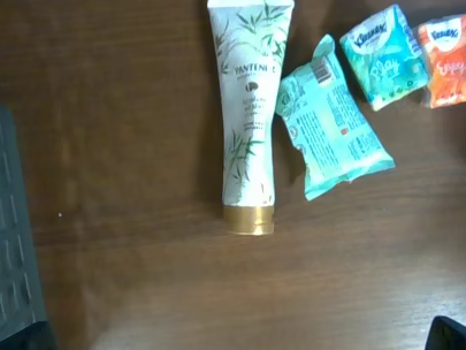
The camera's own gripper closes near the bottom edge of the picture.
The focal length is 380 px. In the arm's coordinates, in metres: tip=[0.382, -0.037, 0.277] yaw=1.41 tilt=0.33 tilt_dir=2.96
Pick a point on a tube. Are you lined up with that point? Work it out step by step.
Tube: at (250, 22)
Spot straight below the gripper: (240, 211)
Offset right in the picture ≈ 0.006 m
Offset up in the picture ≈ 0.163 m
Picture right, in the arm's axes = (cos(yaw), sin(yaw)) = (cos(1.41), sin(1.41)) = (0.160, 0.987)
Picture up, in the arm's axes = (-sin(yaw), cos(yaw)) = (-0.987, 0.160)
Move = offset right × picture right + offset up × picture up = 0.006 × (0.160, 0.987) + 0.163 × (-0.987, 0.160) = (-0.160, 0.032) m
Goal = tip + move = (0.382, -0.037) + (-0.160, 0.032) = (0.222, -0.005) m
Length of the move = √((-0.160)² + 0.032²) = 0.163 m
Lined up (within 0.02 m)? 0.163 ≥ 0.02, so no
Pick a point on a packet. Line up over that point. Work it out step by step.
Packet: at (334, 138)
Spot straight below the gripper: (240, 211)
Offset right in the picture ≈ 0.082 m
Offset up in the picture ≈ 0.064 m
Picture right, in the arm's axes = (cos(yaw), sin(yaw)) = (cos(1.41), sin(1.41)) = (0.160, 0.987)
Picture up, in the arm's axes = (-sin(yaw), cos(yaw)) = (-0.987, 0.160)
Move = offset right × picture right + offset up × picture up = 0.082 × (0.160, 0.987) + 0.064 × (-0.987, 0.160) = (-0.050, 0.091) m
Goal = tip + move = (0.382, -0.037) + (-0.050, 0.091) = (0.332, 0.054) m
Length of the move = √((-0.050)² + 0.091²) = 0.104 m
Lined up already (within 0.02 m)? 0.104 ≥ 0.02, so no
